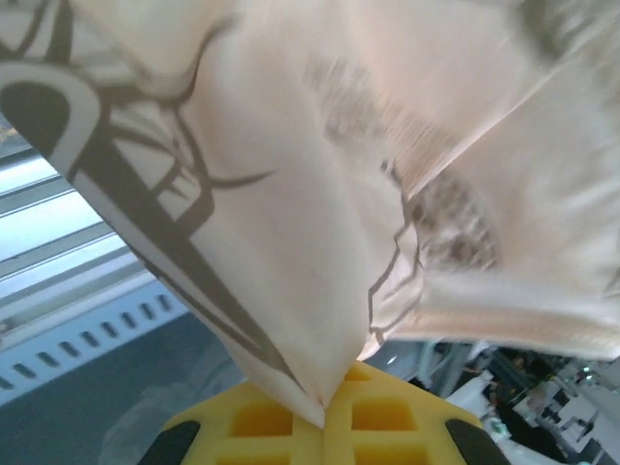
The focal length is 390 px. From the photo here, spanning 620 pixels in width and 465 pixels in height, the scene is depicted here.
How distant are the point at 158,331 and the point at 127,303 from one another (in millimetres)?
38

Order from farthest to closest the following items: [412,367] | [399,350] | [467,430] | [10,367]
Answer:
[412,367], [399,350], [10,367], [467,430]

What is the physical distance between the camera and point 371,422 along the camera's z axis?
0.071 meters

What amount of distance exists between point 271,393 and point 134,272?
16.0 centimetres

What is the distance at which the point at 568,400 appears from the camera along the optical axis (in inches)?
95.28

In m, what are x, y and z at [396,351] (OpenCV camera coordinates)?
(0.119, 0.164, 0.538)

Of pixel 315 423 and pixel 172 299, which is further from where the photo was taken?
pixel 172 299

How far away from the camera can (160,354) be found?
0.263 m

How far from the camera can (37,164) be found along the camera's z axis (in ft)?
0.488

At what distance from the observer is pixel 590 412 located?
7.541ft

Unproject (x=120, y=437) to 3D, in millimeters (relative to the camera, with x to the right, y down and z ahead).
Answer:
(-146, 158, 300)

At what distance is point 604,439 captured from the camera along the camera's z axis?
2.121 meters

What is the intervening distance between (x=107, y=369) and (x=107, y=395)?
1.19 inches

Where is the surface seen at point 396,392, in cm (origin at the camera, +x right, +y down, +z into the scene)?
(1.6, 2.9, 7.1)

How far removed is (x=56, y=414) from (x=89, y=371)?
3.9 cm

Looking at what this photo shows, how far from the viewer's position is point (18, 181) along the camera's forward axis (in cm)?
14.9

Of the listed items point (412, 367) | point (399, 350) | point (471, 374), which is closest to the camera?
point (399, 350)

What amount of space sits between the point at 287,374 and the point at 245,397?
0.012 m

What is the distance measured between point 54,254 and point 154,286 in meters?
0.056

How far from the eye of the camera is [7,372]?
201 mm

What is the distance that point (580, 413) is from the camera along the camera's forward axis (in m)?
2.326

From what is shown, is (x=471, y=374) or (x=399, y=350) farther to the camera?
(x=471, y=374)
